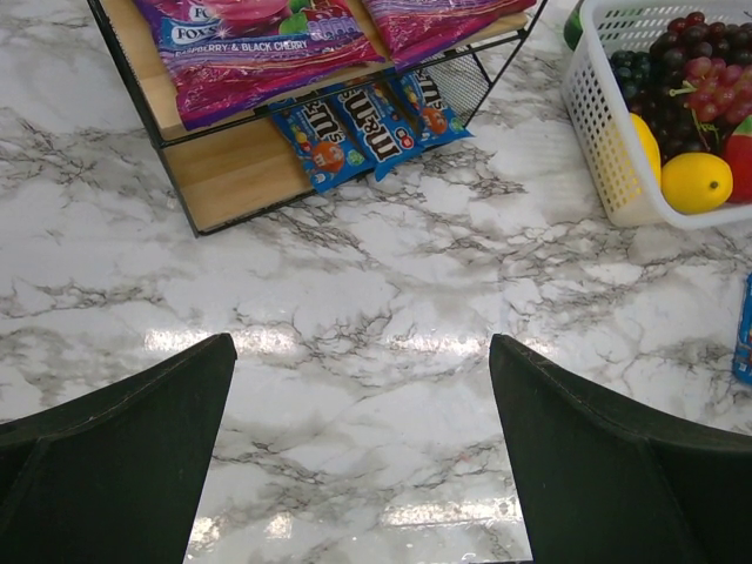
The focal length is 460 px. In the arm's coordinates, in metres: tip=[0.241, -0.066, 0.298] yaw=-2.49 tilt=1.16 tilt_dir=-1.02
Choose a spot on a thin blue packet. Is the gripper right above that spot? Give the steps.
Thin blue packet: pixel (384, 135)
Going straight down, the gripper lands at: (301, 391)
Gap right in the image ~ 0.068 m
Gap up in the image ~ 0.247 m
Image right, in the arm's axes = (cos(yaw), sin(yaw)) = (cos(-2.49), sin(-2.49)) = (-0.795, -0.606)
Image up, in the arm's axes = (-sin(yaw), cos(yaw)) = (0.606, -0.795)
Move = gap right * image right + gap up * image up = 0.068 * (-0.795, -0.606) + 0.247 * (0.606, -0.795) = (0.096, -0.238) m
Target = tip + move = (0.241, -0.066) + (0.096, -0.238) = (0.337, -0.304) m
Distance to move = sqrt(0.096**2 + (-0.238)**2) = 0.257 m
Lined up (within 0.02 m)? 0.257 >= 0.02, so no
